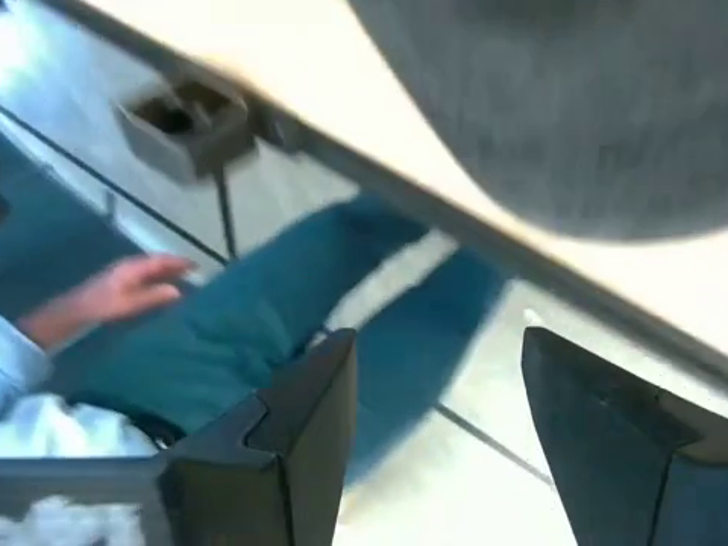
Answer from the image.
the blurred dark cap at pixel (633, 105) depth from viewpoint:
0.133 m.
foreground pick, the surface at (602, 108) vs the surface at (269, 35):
The surface at (602, 108).
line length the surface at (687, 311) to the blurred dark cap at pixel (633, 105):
0.083 m.
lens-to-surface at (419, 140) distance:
0.199 m.
